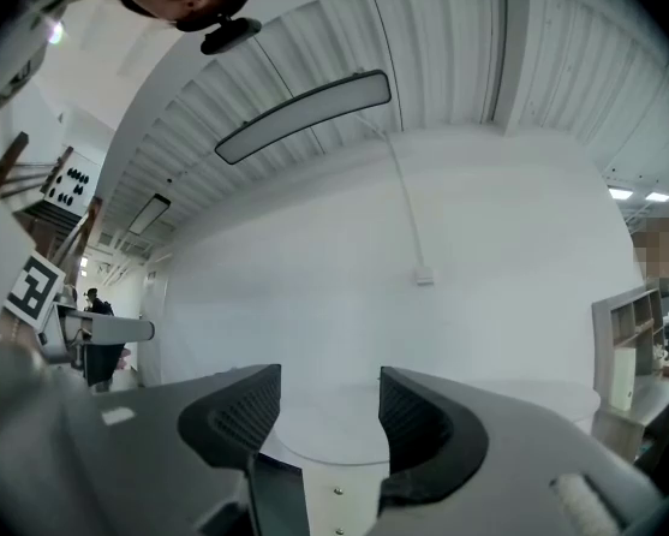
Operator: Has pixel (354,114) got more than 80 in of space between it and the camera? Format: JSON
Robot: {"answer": false}
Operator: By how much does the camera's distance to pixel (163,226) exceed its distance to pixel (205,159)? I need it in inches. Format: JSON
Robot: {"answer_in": 33}
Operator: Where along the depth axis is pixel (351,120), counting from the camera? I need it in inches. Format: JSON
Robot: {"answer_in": 45}
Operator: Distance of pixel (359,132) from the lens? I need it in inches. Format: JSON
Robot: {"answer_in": 49}
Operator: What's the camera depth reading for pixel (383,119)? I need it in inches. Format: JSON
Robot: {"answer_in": 44}
